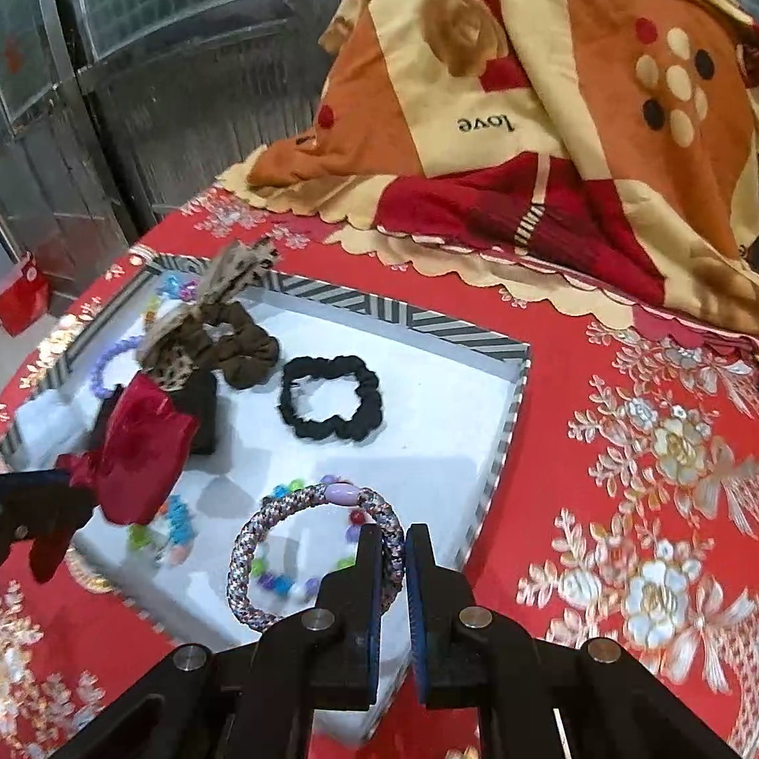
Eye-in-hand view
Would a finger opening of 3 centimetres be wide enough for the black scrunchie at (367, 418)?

No

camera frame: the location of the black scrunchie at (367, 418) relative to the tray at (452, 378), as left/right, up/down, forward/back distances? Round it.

5 centimetres left, 3 centimetres down and 2 centimetres back

